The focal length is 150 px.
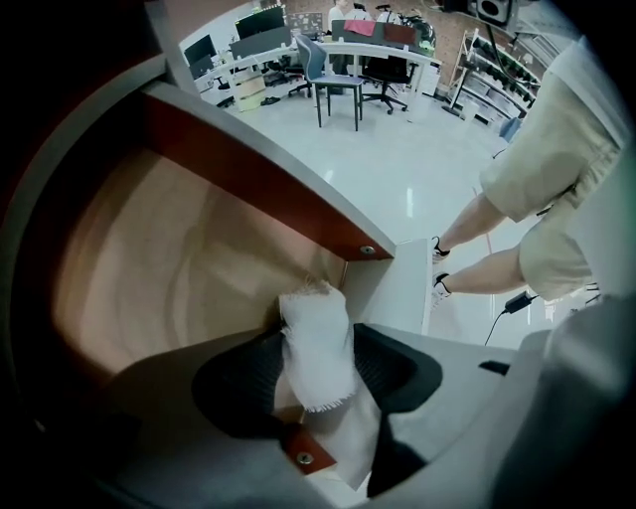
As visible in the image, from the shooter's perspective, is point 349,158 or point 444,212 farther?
point 349,158

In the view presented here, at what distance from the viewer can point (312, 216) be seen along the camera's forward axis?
10.1 centimetres

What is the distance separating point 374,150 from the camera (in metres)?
1.037

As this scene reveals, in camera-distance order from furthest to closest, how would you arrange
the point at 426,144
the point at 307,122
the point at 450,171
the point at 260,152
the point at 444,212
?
the point at 307,122, the point at 426,144, the point at 450,171, the point at 444,212, the point at 260,152

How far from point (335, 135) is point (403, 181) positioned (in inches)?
28.98

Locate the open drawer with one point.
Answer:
(168, 249)

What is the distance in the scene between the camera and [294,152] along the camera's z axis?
3.479ft

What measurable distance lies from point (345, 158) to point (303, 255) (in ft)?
3.771

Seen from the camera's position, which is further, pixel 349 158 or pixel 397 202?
pixel 349 158

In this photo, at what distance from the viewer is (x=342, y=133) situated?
1140mm

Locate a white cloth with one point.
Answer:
[319,363]

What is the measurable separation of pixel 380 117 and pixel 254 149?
2.006 m

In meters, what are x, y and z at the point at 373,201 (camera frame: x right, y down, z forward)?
(0.324, -0.317, 0.861)

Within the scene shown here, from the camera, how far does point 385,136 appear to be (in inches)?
43.79

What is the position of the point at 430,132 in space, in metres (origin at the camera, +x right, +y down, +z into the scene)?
(1.225, -1.336, 1.163)

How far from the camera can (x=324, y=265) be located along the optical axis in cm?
14.0

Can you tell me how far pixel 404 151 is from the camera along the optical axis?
3.376 ft

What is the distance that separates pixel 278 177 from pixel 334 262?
0.095 m

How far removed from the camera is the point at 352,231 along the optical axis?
105 mm
